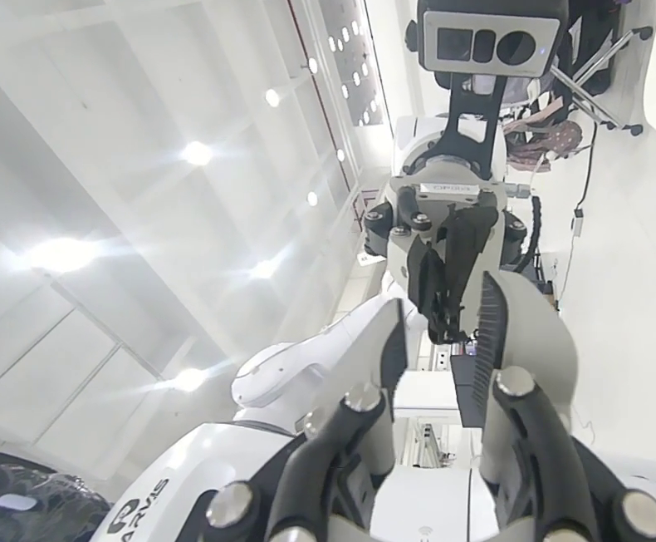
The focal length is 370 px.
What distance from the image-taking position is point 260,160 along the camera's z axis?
21.887ft

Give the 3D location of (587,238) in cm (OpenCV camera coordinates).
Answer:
(218.8, -28.8, 268.6)

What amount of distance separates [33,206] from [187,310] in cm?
177.7

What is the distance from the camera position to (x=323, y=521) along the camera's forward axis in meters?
0.064

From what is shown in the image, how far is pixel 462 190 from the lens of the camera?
0.210 meters

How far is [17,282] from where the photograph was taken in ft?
16.043

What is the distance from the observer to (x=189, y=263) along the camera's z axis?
5.707m

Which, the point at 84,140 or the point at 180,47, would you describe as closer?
the point at 84,140

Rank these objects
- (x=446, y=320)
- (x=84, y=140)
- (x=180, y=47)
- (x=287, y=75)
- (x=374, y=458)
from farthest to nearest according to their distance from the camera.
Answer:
(x=287, y=75) > (x=180, y=47) > (x=84, y=140) > (x=446, y=320) > (x=374, y=458)

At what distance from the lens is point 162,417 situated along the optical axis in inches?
219.25

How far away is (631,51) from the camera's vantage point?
1812 millimetres

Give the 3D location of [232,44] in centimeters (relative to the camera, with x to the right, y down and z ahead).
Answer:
(-123.6, -329.6, 634.2)

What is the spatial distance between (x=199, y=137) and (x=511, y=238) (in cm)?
616.8

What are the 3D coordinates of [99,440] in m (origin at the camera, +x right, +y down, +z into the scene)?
(-2.552, 2.057, 5.248)

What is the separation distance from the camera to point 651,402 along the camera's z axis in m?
1.556

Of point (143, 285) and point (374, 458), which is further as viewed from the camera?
point (143, 285)

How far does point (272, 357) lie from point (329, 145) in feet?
26.207

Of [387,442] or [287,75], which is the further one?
[287,75]

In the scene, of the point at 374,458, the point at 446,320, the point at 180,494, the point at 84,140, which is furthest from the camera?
the point at 84,140

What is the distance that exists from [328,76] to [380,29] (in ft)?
4.255

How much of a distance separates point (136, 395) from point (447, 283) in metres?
6.053

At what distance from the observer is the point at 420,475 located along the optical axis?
39.1 cm

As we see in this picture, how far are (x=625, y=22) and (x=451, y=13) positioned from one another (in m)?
2.738
